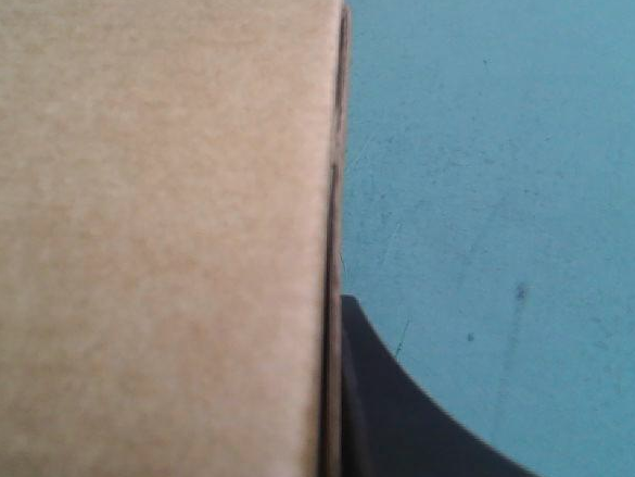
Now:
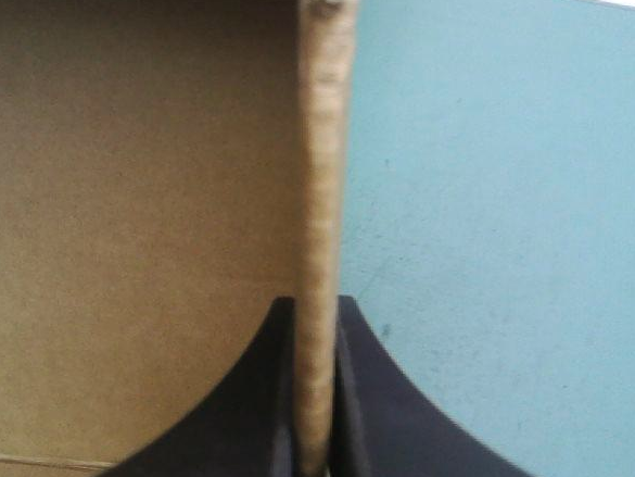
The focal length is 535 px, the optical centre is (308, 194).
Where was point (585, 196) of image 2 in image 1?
out of view
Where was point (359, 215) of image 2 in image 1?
[459, 134]
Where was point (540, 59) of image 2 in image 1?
out of view
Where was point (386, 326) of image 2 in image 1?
[522, 285]
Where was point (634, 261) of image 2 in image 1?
out of view
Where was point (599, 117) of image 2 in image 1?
out of view
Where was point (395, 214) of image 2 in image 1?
[508, 132]
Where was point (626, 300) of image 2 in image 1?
out of view
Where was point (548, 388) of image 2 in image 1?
out of view
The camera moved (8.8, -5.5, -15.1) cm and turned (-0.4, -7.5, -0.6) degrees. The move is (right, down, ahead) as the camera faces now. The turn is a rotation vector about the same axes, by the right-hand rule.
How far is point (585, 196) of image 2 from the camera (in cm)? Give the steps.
Same point in image 1: out of view, so can't triangulate
Depth ≈ 44.9 cm
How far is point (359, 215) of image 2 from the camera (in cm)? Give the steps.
Same point in image 1: (459, 134)
Lens distortion: small
Without the rotation = (459, 134) rotated by (0.4, 7.5, 0.6) degrees = (539, 129)
Parallax in x = 539 - 359 = 180 px
Pixels from centre = 539 - 308 = 231 px
Depth = (focal length × move right - pixels from centre × move ahead) / parallax = (535 × 8.8 - 231 × (-15.1)) / 180 = (4708 - (-3488.1)) / 180 = 8196.1 / 180 = 45.5 cm
